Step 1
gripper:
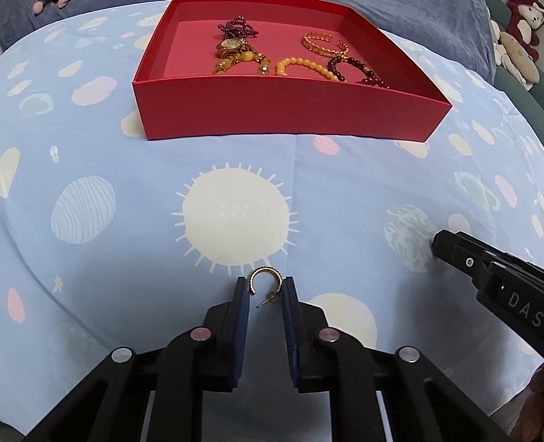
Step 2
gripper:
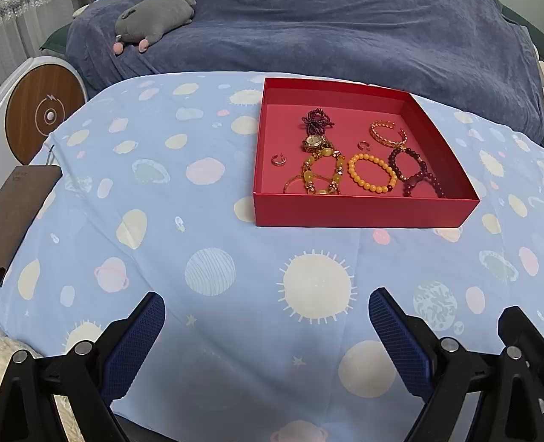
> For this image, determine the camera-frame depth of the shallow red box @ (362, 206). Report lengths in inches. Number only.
8.9
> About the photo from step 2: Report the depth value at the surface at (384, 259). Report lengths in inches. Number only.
9.3
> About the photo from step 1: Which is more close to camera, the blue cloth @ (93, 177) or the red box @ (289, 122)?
blue cloth
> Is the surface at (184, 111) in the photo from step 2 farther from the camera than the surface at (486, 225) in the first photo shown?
yes
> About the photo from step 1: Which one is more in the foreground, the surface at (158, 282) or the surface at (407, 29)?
surface at (158, 282)
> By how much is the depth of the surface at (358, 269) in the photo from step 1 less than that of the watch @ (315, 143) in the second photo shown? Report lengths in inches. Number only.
6.7
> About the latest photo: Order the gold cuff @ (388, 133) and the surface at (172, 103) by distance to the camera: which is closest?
gold cuff @ (388, 133)
